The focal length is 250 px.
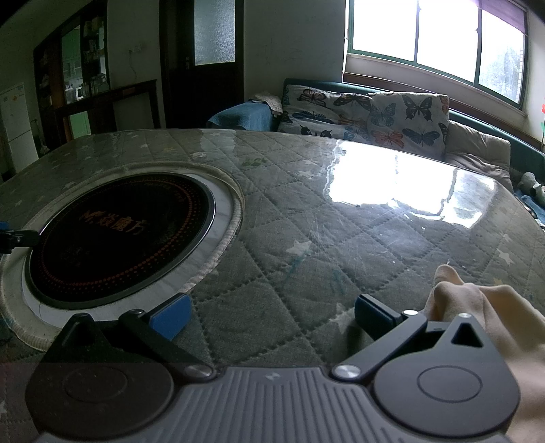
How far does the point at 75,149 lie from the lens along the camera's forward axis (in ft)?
1.669

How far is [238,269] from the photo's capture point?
187 mm

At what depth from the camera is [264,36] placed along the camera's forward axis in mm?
1520

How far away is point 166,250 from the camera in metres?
0.209

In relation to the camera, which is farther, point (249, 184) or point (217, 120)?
point (217, 120)

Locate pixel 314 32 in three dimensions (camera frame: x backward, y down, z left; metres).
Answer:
(-1.409, -1.513, -0.313)

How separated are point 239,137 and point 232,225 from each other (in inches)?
10.94

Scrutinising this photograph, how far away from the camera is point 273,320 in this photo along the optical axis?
0.500 feet

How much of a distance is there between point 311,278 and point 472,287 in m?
0.115

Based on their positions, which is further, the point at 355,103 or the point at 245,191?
the point at 355,103

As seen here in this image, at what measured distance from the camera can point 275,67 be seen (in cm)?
166.1

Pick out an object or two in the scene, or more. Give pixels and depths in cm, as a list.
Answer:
- round cooktop (116, 235): 22.5 cm
- cream-coloured garment (484, 307): 11.6 cm

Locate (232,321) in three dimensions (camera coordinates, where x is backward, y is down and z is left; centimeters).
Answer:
(-15.2, 5.2, 2.4)

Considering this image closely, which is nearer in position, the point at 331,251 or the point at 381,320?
the point at 381,320

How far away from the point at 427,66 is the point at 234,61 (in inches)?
73.87

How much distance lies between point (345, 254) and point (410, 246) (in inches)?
2.69

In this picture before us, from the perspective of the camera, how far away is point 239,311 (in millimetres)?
158

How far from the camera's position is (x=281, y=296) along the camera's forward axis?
0.167 metres
